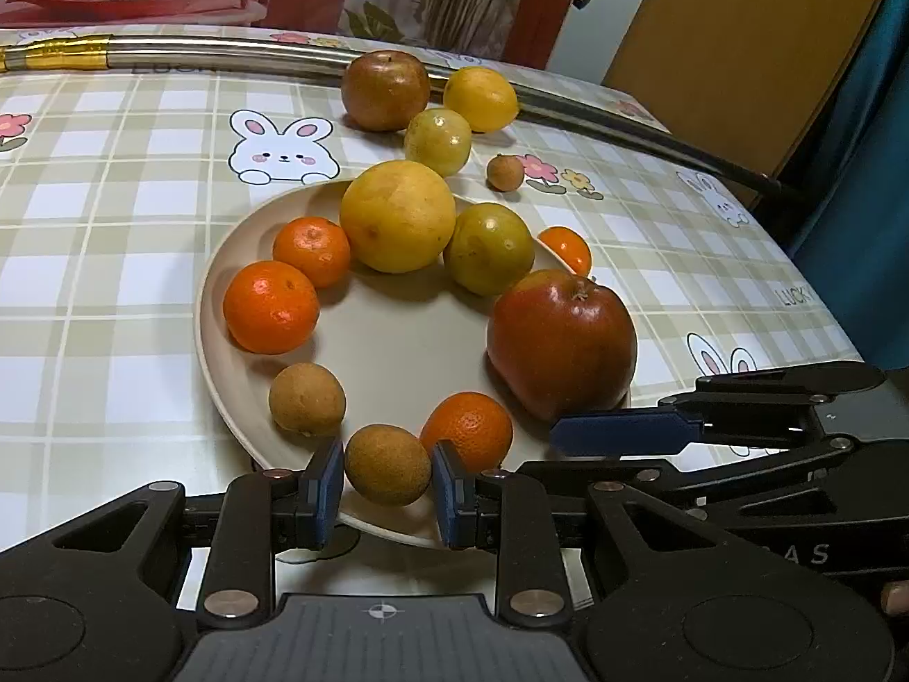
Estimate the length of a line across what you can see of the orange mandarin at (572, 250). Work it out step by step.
Real span ≈ 3.5 cm
Edge pixels: (548, 227), (592, 268)
Apparent span = √((592 - 548)² + (268 - 227)²) = 60 px
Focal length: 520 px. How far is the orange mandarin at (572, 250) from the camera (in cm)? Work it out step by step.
Depth = focal length · real span / apparent span = 520 · 3.5 / 60 = 30.3 cm
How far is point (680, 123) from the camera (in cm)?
65.3
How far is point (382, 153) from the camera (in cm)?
35.0
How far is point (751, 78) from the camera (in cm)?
54.8
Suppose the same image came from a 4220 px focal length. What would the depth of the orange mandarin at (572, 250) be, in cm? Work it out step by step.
Depth = focal length · real span / apparent span = 4220 · 3.5 / 60 = 246.2 cm
